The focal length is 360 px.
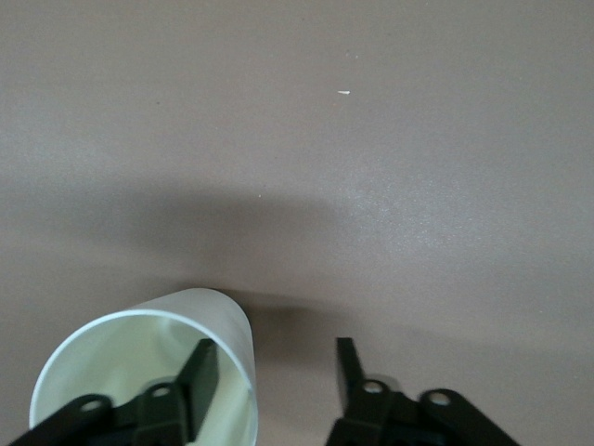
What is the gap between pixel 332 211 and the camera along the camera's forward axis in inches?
7.83

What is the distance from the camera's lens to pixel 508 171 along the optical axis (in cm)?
19.6

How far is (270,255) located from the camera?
0.657 feet

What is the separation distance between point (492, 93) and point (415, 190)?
0.07 m

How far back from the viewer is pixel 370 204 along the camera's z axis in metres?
0.20

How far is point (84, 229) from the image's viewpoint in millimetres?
202

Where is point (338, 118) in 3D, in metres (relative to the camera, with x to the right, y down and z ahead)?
(0.021, -0.058, 0.197)

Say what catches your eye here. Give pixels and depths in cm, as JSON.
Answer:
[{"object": "cup", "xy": [122, 363], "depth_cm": 16.5}]

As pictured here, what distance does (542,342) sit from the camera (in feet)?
0.65

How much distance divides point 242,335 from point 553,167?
188 mm

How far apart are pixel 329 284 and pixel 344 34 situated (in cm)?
13.8

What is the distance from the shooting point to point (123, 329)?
16.9cm

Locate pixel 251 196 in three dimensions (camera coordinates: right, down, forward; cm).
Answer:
(-2.6, -1.5, 20.0)

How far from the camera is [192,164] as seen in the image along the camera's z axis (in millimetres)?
200

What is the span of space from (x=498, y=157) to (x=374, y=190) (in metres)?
0.07
